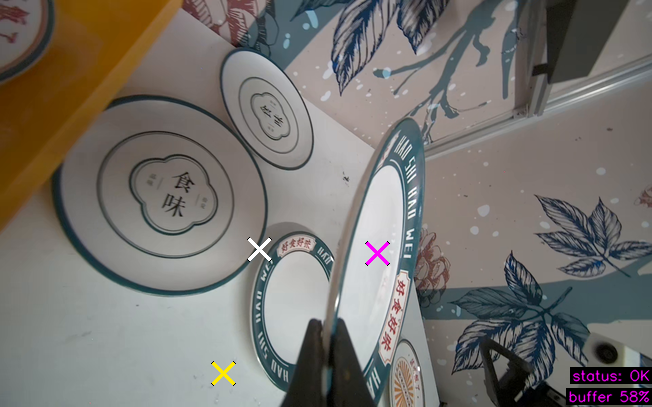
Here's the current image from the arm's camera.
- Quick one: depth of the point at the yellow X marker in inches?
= 8.7
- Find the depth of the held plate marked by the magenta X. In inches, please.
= 7.0
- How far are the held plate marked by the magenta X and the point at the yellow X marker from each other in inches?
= 7.3
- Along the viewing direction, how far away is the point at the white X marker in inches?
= 11.4
